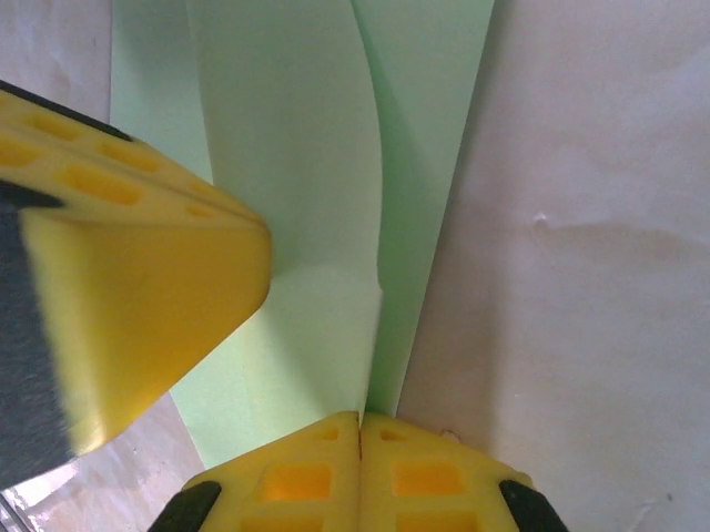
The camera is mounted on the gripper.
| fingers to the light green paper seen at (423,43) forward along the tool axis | 0.4 inches. |
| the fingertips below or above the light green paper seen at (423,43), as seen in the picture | Below. |
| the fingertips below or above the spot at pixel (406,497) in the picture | Above. |
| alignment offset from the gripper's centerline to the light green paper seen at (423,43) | Right 0.4 inches and up 3.0 inches. |
